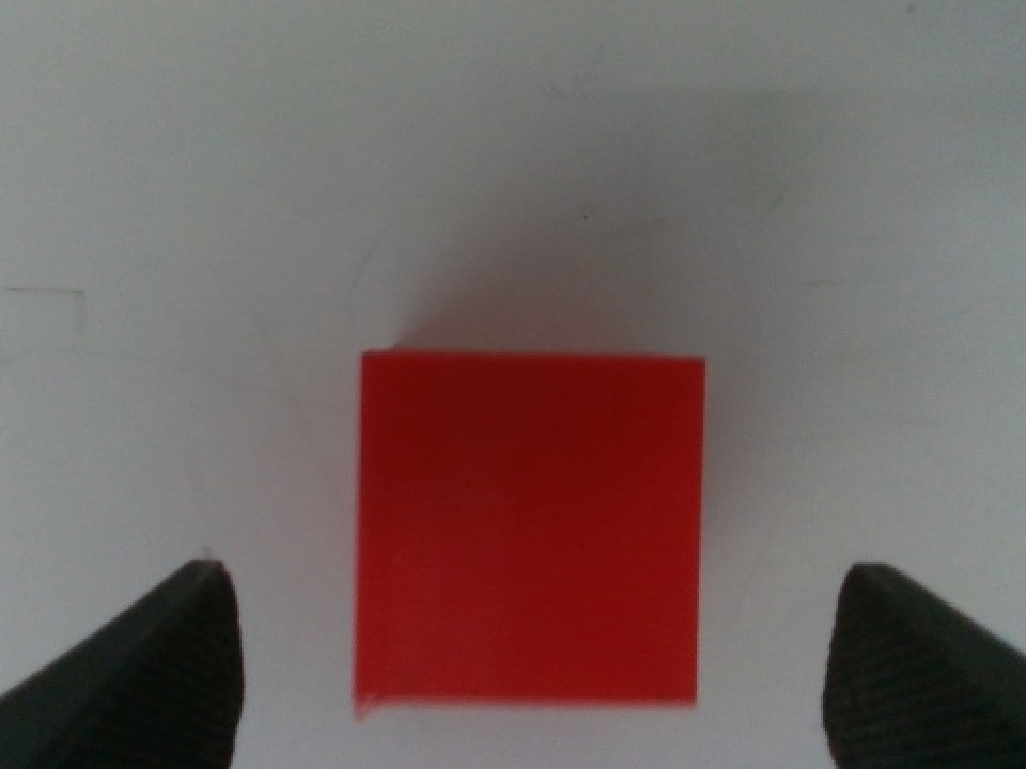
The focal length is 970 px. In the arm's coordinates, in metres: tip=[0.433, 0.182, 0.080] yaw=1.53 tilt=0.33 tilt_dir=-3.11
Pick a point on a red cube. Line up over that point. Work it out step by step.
Red cube: at (531, 530)
Going straight down, the gripper lands at: (527, 589)
Offset right in the picture: about 0.001 m
Offset up in the picture: about 0.009 m
Picture right, in the arm's axes = (cos(yaw), sin(yaw)) = (cos(1.53), sin(1.53)) = (0.041, 0.999)
Picture up, in the arm's axes = (-sin(yaw), cos(yaw)) = (-0.999, 0.041)
Move = offset right * picture right + offset up * picture up = 0.001 * (0.041, 0.999) + 0.009 * (-0.999, 0.041) = (-0.009, 0.001) m
New position = tip + move = (0.433, 0.182) + (-0.009, 0.001) = (0.424, 0.183) m
Distance to move = sqrt((-0.009)^2 + 0.001^2) = 0.009 m
Lined up to begin with (within 0.02 m)? 0.009 < 0.02, so yes
